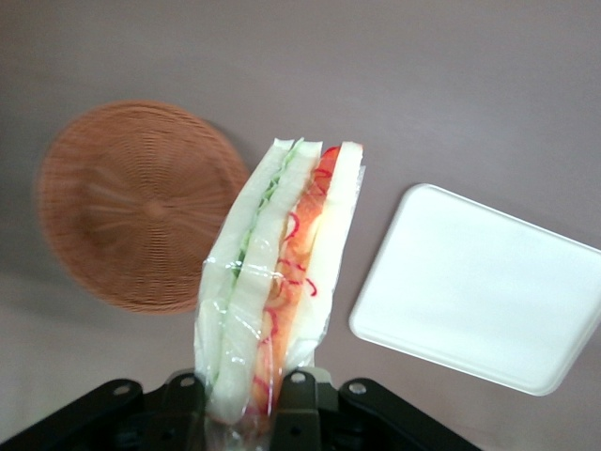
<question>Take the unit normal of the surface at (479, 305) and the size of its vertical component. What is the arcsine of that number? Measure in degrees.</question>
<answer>90</answer>
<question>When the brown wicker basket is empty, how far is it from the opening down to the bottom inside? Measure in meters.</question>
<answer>0.04</answer>
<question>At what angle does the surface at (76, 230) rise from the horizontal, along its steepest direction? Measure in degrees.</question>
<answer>55</answer>
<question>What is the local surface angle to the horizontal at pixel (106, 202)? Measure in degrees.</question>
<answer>1</answer>
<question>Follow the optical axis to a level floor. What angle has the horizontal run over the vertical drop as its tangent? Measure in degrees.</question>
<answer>13</answer>
